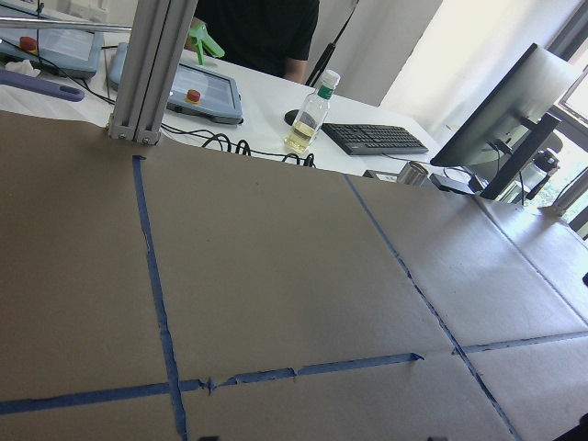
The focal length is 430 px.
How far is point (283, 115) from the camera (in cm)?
119.3
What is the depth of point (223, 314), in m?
0.457
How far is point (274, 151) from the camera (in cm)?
101.1
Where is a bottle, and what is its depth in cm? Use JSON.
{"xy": [308, 118], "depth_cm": 101.8}
